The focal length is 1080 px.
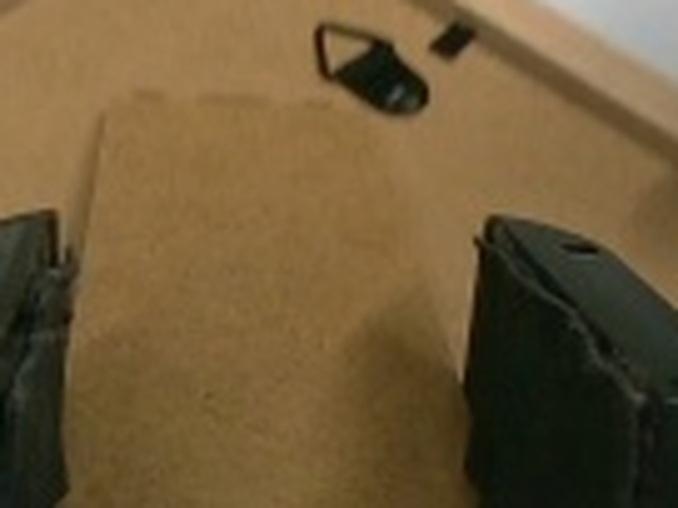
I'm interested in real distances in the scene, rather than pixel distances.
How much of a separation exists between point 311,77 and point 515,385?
7.0cm

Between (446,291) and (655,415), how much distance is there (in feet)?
0.162

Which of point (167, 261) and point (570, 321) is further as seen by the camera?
point (167, 261)

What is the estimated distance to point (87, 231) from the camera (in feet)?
0.370

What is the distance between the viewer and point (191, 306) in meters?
0.106

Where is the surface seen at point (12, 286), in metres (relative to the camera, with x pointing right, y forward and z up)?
(-0.026, 0.084, -0.003)

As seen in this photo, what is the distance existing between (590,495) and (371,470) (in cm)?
2.4

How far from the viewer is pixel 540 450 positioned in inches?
3.38

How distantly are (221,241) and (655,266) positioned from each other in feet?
0.188

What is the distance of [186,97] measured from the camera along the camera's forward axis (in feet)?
0.465

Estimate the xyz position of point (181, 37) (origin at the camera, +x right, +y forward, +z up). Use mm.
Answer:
(-22, 150, 30)

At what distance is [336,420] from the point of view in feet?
0.329

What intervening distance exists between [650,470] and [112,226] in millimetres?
62

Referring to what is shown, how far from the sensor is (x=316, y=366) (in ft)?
0.340

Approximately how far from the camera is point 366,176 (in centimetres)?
12.6

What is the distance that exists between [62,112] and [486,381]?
2.83 inches

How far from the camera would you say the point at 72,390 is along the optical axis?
0.098 meters

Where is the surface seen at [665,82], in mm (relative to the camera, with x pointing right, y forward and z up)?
(43, 153, 23)

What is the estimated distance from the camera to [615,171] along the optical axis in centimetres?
14.8

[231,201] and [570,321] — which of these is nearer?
[570,321]
